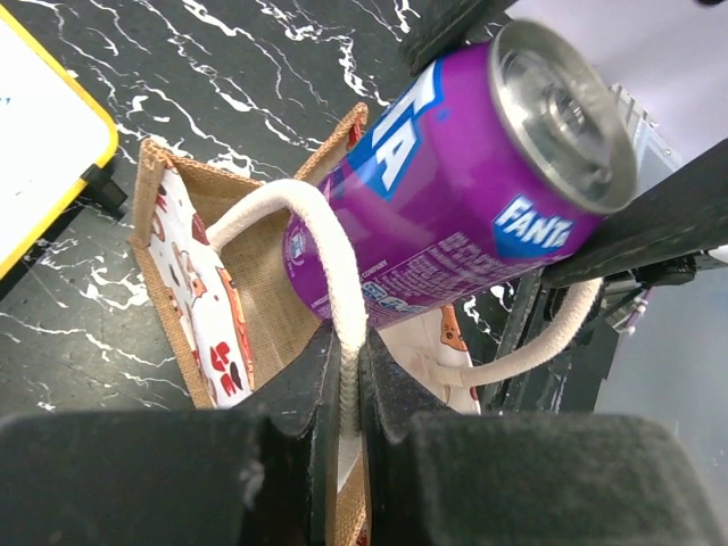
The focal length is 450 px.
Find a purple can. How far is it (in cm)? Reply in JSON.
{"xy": [484, 176], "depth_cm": 9.9}
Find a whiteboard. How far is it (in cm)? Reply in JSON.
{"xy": [57, 131], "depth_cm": 28.0}
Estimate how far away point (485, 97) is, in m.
0.096
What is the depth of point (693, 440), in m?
0.565
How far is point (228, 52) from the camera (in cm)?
39.0
